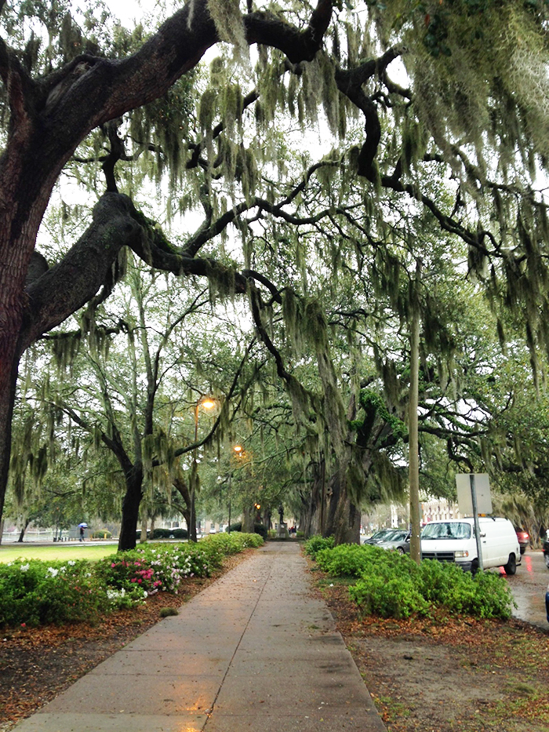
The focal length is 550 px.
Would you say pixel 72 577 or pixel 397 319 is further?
pixel 397 319

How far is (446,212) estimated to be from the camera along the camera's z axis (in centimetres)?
1129

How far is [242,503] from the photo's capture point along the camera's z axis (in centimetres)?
3516

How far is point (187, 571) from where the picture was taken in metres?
12.4

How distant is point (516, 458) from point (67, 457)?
12.9m

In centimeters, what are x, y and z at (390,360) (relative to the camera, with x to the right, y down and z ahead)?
(246, -12, 1155)

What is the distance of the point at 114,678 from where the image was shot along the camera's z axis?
4.69 metres

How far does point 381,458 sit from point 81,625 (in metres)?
5.79

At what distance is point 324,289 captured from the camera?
10.4 metres

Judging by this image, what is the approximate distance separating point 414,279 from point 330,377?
224cm

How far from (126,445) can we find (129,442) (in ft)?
0.57

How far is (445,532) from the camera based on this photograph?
14961 mm

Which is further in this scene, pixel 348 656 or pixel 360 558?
pixel 360 558

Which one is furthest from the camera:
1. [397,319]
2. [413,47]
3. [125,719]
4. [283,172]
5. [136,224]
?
[397,319]

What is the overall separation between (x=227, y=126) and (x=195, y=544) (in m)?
12.2

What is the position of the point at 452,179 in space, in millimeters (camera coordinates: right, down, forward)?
(2669, -2805, 8219)

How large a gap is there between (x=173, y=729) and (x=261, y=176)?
790 centimetres

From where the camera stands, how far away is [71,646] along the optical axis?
19.4ft

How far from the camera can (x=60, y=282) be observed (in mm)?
5488

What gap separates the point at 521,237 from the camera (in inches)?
287

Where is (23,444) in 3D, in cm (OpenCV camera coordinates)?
(-623, 194, 1355)

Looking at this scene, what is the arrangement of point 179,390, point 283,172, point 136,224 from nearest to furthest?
point 136,224
point 283,172
point 179,390

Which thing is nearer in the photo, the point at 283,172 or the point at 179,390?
the point at 283,172
